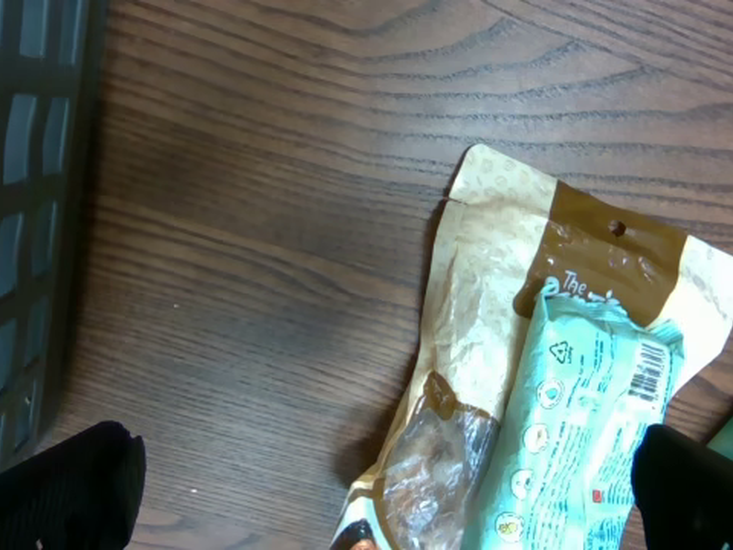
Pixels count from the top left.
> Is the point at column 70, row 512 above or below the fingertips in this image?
Below
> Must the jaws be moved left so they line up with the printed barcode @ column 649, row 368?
Nope
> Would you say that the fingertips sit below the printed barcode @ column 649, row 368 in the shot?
Yep
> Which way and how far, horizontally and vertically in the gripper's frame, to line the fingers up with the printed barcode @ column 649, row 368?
12.1 cm right / 5.8 cm down
